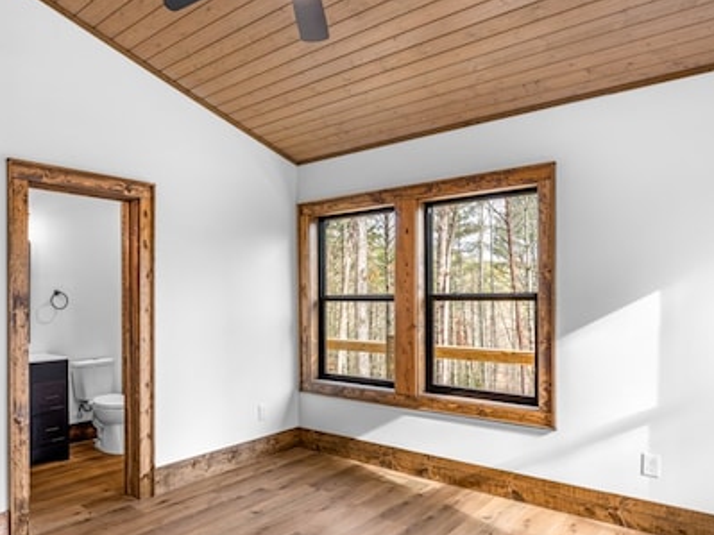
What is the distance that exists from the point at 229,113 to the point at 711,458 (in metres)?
3.90

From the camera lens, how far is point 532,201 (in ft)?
13.3

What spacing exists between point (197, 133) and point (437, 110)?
1776mm

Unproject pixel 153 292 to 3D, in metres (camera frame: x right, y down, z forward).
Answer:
(-1.45, 0.18, 3.70)

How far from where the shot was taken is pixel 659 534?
10.9 feet

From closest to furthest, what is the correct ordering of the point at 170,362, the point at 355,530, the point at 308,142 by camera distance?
the point at 355,530, the point at 170,362, the point at 308,142

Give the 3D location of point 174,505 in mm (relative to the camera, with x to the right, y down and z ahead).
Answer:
(-1229, 1601, 3439)

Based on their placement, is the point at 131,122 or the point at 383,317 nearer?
the point at 131,122

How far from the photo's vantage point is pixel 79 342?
16.9 ft

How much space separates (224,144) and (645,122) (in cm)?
288

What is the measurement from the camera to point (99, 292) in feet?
16.8

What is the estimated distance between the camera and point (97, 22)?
339cm

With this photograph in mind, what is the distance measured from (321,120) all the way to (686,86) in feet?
7.58

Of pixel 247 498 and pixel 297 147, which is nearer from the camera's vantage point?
pixel 247 498

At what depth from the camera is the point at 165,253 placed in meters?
3.83

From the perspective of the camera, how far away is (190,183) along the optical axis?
13.3ft

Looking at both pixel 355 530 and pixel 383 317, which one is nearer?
pixel 355 530

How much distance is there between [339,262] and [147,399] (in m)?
2.19

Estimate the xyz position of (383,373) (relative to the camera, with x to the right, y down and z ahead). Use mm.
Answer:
(215, 927, 4743)

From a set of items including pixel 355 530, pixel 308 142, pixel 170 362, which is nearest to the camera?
pixel 355 530

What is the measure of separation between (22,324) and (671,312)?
3.76 meters

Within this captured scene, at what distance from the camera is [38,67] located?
3145 mm

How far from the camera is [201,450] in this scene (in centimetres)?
398
